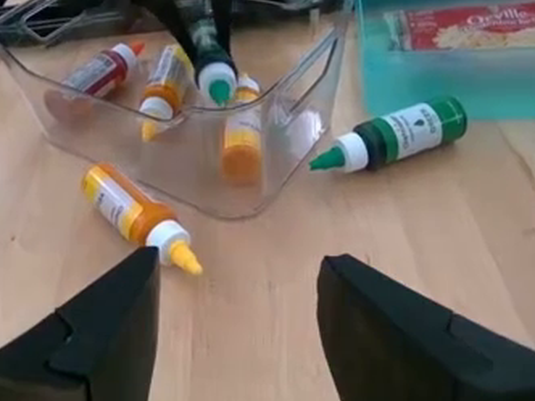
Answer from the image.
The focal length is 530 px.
Question: To look directly at the green-capped bottle at column 395, row 136, should a person sharing the camera's viewpoint turn left or right?
A: right B: left
Answer: A

Question: Horizontally speaking, is the orange bottle at column 141, row 216 between the green-capped bottle at column 395, row 136 and the right edge of the image?
A: yes B: no
Answer: B

